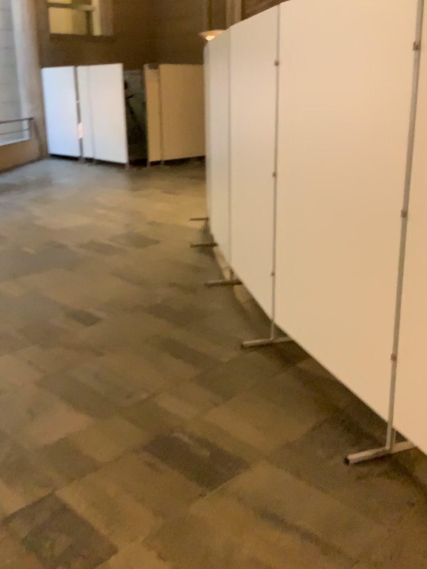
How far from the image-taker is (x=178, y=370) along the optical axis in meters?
3.37

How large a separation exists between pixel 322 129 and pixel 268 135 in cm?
81

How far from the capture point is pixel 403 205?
2.26 m

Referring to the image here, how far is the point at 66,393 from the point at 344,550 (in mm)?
1639

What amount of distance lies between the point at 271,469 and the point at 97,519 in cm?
72

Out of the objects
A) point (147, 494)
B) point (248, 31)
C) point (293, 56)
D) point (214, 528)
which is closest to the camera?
point (214, 528)

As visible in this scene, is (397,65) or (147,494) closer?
(397,65)

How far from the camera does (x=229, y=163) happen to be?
4.18m

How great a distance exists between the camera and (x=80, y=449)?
2.67 m

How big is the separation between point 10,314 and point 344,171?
261cm

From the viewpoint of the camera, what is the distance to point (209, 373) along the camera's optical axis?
10.9ft

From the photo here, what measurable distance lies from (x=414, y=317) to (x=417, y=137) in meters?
0.67

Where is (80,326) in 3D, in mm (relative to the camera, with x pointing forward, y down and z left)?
(3994, 275, 884)

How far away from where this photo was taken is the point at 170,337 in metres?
3.82

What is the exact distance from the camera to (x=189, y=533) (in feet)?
7.11

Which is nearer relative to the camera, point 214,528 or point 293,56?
point 214,528

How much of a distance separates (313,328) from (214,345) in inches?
28.9

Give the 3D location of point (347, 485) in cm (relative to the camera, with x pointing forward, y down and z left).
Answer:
(241, 79, -52)

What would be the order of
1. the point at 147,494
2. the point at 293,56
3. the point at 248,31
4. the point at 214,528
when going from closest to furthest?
1. the point at 214,528
2. the point at 147,494
3. the point at 293,56
4. the point at 248,31

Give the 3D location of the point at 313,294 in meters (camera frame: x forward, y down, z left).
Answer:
(3.13, 0.05, -0.52)

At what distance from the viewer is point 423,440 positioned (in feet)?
7.66

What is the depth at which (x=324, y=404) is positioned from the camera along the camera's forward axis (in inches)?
118
